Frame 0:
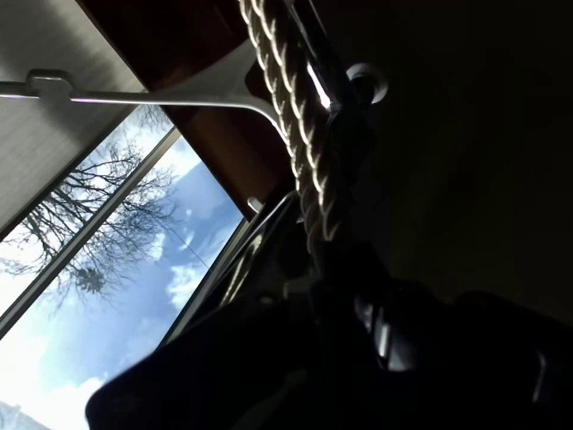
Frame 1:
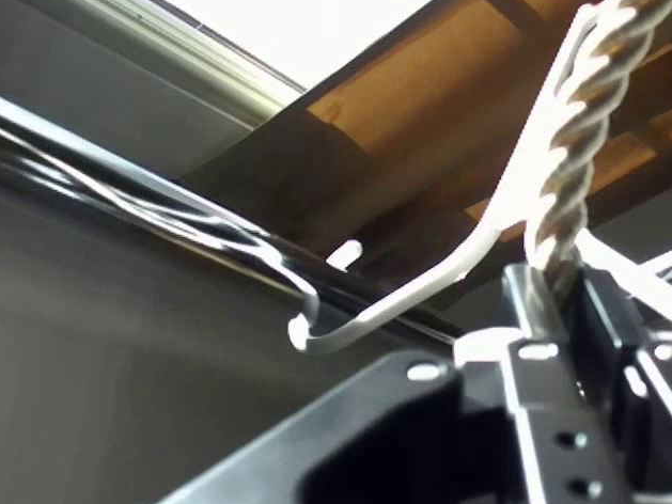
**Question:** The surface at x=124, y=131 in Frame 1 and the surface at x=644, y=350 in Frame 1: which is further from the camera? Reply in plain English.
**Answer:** Of the surface at x=124, y=131 in Frame 1 and the surface at x=644, y=350 in Frame 1, the one farther from the camera is the surface at x=124, y=131 in Frame 1.

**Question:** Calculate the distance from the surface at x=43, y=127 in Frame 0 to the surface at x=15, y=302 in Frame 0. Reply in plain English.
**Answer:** The surface at x=15, y=302 in Frame 0 lies at a distance from the surface at x=43, y=127 in Frame 0 of about 0.351 m.

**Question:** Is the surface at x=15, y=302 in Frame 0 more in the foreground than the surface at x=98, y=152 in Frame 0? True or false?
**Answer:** true

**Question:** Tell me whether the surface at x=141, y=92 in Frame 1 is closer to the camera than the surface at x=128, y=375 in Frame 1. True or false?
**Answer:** true

